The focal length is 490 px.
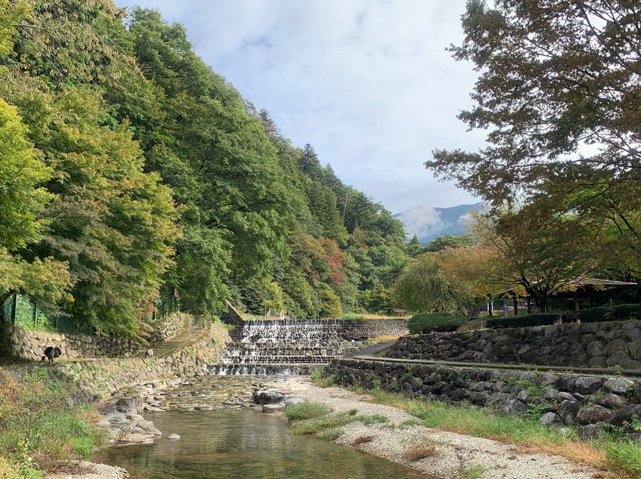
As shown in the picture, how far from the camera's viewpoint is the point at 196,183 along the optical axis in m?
22.7

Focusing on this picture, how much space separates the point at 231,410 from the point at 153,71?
18.0m

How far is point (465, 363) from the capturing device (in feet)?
53.7

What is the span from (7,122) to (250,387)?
16.0 metres

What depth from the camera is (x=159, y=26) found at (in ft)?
84.0

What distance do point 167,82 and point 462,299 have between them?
2246cm

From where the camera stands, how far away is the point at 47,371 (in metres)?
13.1

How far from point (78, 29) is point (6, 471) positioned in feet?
34.5

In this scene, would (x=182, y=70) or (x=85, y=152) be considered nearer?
(x=85, y=152)

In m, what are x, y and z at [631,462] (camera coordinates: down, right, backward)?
(3.01, 4.18, -6.72)

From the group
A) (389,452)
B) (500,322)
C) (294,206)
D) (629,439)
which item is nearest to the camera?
(629,439)

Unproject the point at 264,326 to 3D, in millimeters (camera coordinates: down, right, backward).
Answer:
(6874, -4445, -38010)

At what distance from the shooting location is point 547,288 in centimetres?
2121

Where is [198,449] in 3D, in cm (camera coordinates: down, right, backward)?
(438, -255, -990)

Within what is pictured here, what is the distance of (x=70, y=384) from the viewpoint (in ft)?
46.0

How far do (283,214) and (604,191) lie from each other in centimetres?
1724

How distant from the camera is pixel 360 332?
39832 millimetres

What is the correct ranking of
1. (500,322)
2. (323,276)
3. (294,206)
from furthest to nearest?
(323,276), (294,206), (500,322)

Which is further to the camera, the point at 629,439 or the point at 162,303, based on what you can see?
the point at 162,303

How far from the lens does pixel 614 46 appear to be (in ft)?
36.7

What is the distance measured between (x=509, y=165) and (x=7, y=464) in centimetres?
1194

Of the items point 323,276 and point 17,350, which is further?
point 323,276

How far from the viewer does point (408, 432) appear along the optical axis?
35.9ft
